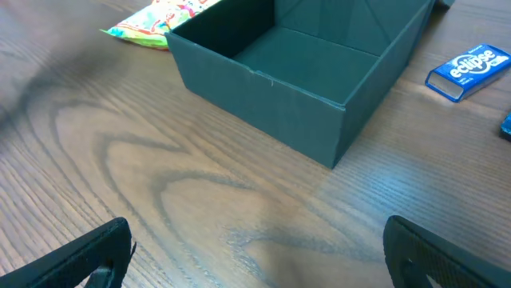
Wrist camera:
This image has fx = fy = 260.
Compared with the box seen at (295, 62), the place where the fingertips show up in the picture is lower.
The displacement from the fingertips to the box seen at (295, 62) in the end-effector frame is 5.3 cm to the right, 2.7 cm up and 27.2 cm forward.
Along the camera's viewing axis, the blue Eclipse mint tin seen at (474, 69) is 26.3 cm out.
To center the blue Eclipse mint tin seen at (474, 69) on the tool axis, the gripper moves 22.6 cm to the right and 3.1 cm up.
